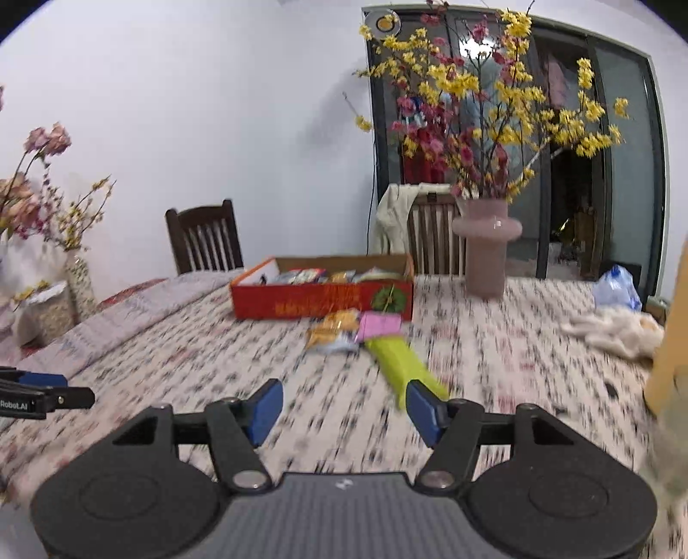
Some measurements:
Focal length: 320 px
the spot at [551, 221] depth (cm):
306.9
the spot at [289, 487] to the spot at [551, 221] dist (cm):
401.6
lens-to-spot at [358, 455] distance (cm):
25.8
